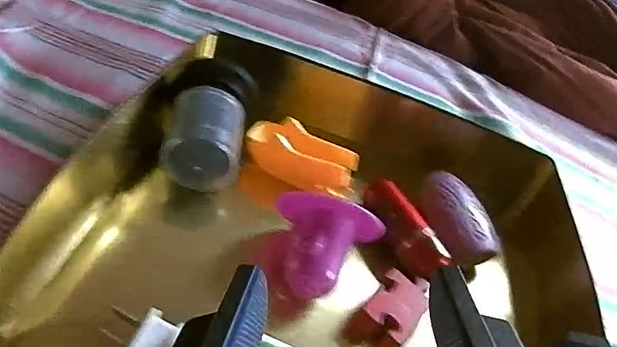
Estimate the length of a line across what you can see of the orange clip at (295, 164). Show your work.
Actual size ≈ 3.4 cm
Endpoints: (285, 183), (312, 136)
Apparent size = √((312 - 285)² + (183 - 136)²) = 54 px
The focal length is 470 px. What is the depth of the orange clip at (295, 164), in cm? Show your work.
Depth = focal length · actual size / apparent size = 470 · 3.4 / 54 = 29.6 cm
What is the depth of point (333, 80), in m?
0.329
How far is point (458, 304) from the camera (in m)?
0.098
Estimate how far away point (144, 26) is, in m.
0.390
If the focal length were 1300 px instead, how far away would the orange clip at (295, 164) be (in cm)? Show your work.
Depth = focal length · actual size / apparent size = 1300 · 3.4 / 54 = 81.9 cm
